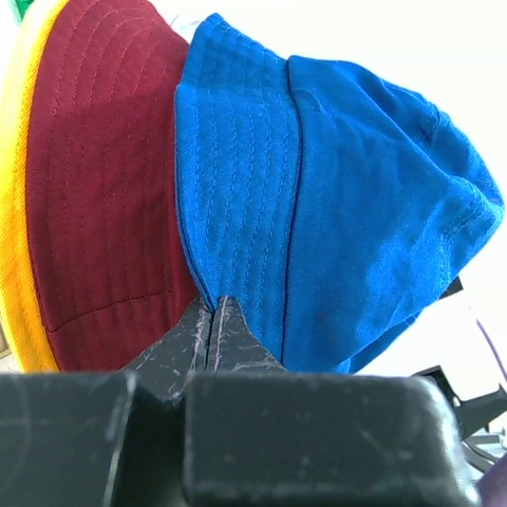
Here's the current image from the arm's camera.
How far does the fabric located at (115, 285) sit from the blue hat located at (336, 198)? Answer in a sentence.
The real-world distance between the blue hat located at (336, 198) and the fabric located at (115, 285) is approximately 10.0cm.
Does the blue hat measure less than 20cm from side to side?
yes
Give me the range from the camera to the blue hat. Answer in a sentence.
From the viewpoint of this photo, the blue hat is 18.1cm away.
